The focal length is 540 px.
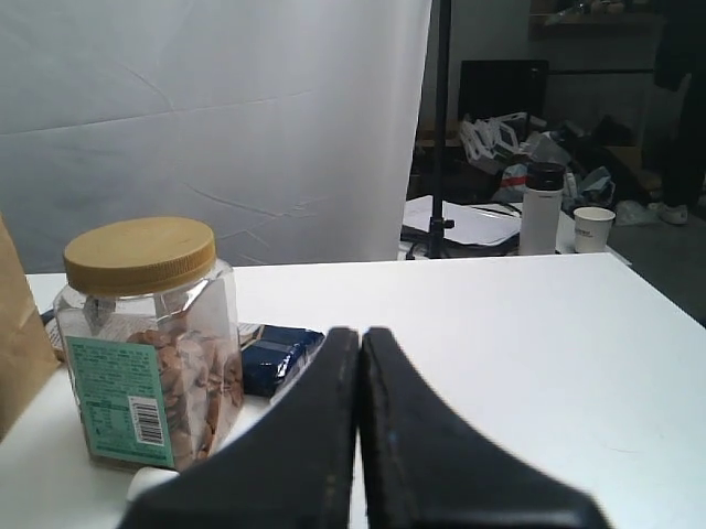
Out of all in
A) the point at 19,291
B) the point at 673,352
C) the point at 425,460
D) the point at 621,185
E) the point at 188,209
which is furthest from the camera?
the point at 621,185

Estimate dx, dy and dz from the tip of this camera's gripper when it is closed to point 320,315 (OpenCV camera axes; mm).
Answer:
(-35, 45, 463)

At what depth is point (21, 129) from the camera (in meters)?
0.933

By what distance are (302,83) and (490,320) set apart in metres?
0.581

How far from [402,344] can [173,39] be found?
26.93 inches

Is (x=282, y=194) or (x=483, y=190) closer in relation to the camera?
(x=282, y=194)

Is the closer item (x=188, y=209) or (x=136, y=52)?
(x=136, y=52)

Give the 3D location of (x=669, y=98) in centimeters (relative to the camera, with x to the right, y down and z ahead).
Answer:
(178.6, -81.0, 309.3)

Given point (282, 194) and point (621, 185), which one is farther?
point (621, 185)

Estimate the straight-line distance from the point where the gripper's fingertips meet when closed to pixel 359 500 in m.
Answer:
0.277

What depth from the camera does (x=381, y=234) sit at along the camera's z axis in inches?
40.76

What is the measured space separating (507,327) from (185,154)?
673 mm

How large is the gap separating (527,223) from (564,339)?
580 millimetres

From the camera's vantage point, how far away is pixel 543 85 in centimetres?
344.3

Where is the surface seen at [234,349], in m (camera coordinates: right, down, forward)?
(-0.092, 0.085, 0.429)

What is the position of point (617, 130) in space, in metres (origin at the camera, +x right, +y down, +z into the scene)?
(1.648, -0.695, 3.407)

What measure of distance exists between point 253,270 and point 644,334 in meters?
0.443

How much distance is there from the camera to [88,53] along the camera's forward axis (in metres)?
0.910

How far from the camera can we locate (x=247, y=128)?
3.212 feet

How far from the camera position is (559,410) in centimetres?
44.0

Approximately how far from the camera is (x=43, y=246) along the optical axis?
1.002 m

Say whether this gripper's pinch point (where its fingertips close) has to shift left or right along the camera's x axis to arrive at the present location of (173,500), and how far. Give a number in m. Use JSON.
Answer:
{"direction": "left", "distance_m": 0.019}

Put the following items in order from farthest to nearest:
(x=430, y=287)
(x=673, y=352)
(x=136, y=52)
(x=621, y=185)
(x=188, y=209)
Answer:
(x=621, y=185) → (x=188, y=209) → (x=136, y=52) → (x=430, y=287) → (x=673, y=352)

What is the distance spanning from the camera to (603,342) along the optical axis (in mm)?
530

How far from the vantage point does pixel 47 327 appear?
517mm

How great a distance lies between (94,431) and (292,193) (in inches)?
26.85

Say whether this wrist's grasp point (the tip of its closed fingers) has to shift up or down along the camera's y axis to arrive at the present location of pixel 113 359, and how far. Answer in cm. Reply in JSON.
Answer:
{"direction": "down", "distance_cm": 4.2}
